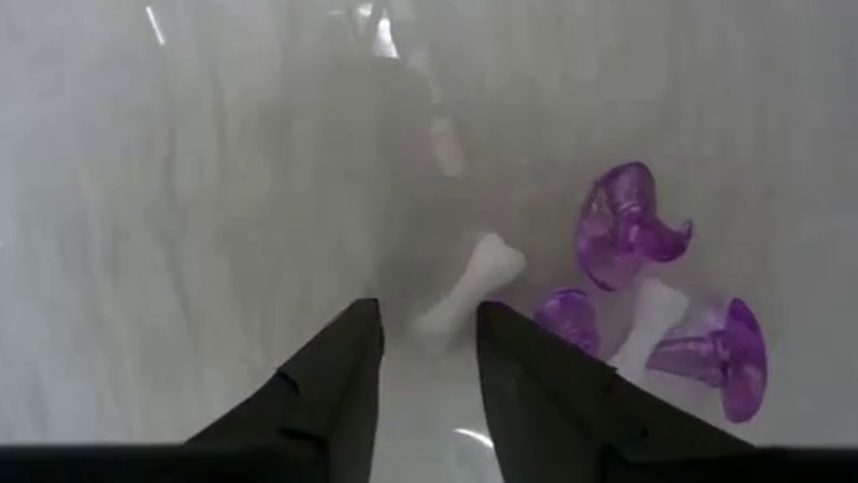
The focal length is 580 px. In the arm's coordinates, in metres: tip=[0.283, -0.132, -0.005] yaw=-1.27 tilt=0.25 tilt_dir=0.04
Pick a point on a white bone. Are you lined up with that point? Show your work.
White bone: pixel (469, 286)
Spot straight below the gripper: (429, 325)
Error right in the image ≈ 0.008 m
Error up in the image ≈ 0.008 m
Image right, in the arm's axes = (cos(yaw), sin(yaw)) = (cos(-1.27), sin(-1.27)) = (0.296, -0.955)
Image up, in the arm's axes = (-sin(yaw), cos(yaw)) = (0.955, 0.296)
Move = error right * image right + error up * image up = 0.008 * (0.296, -0.955) + 0.008 * (0.955, 0.296) = (0.010, -0.005) m
New position = tip + move = (0.283, -0.132) + (0.010, -0.005) = (0.293, -0.137) m
Length of the move = sqrt(0.010^2 + (-0.005)^2) = 0.011 m
Lined up (within 0.02 m)? 0.011 < 0.02, so yes
